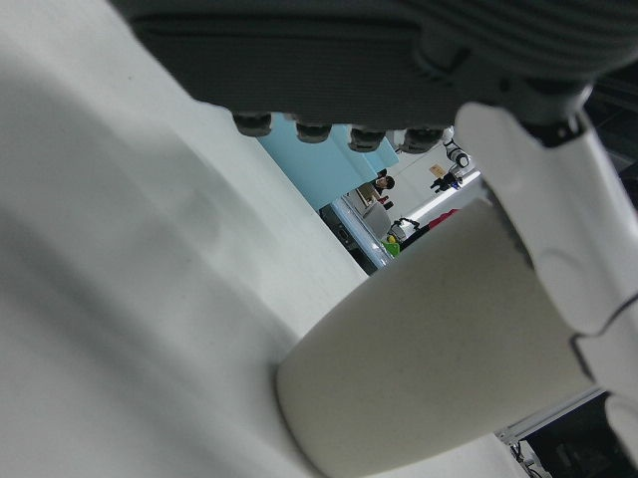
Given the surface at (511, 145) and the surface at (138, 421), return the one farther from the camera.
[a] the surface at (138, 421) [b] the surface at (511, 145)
a

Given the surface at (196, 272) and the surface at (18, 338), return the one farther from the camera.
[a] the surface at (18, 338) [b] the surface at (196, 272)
b

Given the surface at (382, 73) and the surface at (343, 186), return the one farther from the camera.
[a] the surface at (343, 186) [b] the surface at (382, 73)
a

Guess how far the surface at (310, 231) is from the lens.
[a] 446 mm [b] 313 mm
a

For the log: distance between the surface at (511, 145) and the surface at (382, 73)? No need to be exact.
27 mm

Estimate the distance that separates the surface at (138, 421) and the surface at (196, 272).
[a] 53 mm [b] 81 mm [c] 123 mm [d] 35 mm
b

